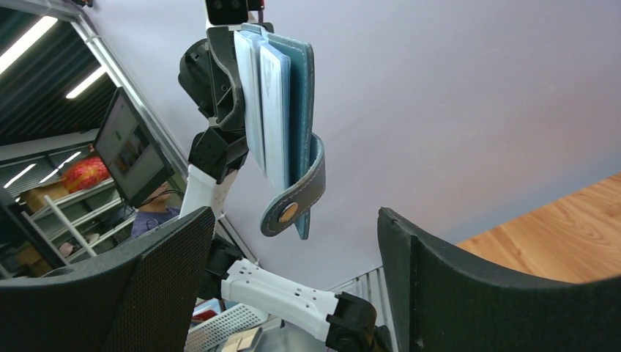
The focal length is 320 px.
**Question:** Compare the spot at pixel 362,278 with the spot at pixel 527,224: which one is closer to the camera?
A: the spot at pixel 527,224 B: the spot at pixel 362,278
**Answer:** A: the spot at pixel 527,224

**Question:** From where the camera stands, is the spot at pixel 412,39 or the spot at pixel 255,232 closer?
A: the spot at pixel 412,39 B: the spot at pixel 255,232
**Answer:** A: the spot at pixel 412,39

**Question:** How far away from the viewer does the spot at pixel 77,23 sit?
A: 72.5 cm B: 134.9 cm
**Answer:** A: 72.5 cm

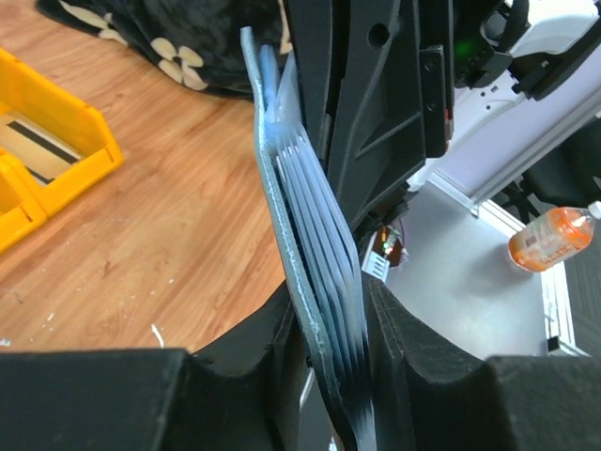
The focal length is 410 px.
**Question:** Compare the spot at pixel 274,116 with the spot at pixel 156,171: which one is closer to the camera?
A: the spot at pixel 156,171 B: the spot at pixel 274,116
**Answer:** B: the spot at pixel 274,116

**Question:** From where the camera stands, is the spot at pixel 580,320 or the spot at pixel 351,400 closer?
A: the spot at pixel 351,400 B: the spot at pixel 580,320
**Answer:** A: the spot at pixel 351,400

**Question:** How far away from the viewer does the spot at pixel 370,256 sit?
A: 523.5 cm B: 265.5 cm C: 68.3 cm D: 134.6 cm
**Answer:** C: 68.3 cm

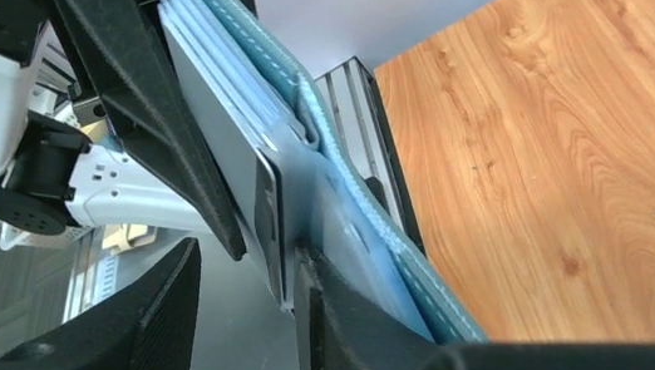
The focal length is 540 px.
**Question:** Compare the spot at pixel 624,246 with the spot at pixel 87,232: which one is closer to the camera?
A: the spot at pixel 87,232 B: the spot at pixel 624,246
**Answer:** B: the spot at pixel 624,246

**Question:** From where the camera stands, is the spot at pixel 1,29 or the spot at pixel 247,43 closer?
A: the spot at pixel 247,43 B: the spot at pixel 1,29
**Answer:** A: the spot at pixel 247,43

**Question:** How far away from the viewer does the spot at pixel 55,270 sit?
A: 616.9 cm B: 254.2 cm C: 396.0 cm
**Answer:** B: 254.2 cm

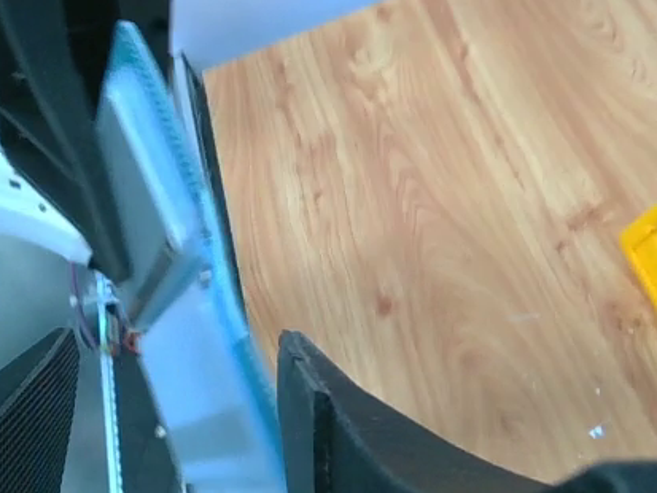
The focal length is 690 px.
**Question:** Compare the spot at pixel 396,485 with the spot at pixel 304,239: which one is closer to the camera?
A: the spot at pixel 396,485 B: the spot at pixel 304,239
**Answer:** A: the spot at pixel 396,485

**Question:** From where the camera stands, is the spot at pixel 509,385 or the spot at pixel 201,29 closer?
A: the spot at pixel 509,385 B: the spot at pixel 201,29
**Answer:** A: the spot at pixel 509,385

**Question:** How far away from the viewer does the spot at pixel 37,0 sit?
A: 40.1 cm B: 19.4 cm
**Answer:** B: 19.4 cm

